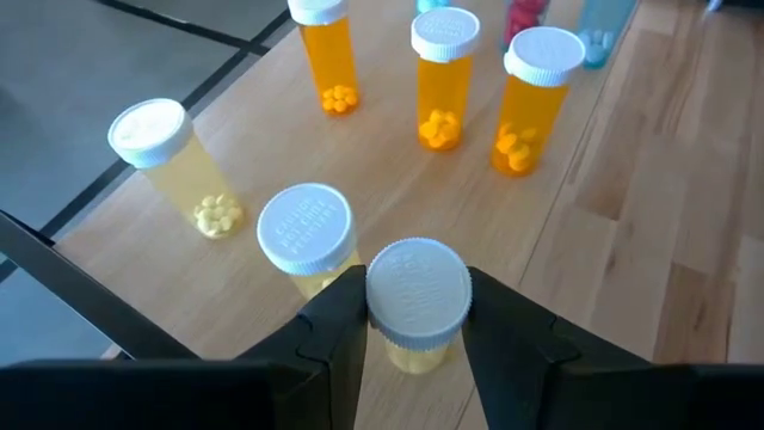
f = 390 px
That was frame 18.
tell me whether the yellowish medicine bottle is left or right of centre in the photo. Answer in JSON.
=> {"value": "left"}
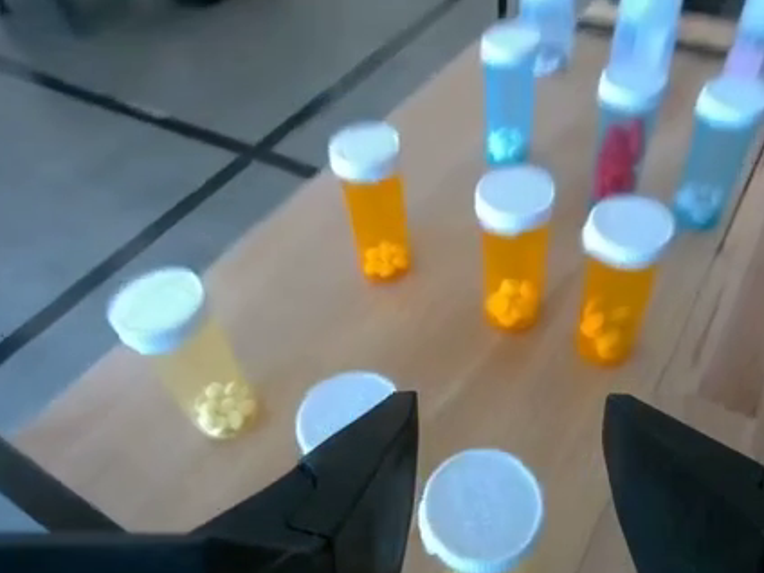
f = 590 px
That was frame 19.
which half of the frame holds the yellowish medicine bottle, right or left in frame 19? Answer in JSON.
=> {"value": "right"}
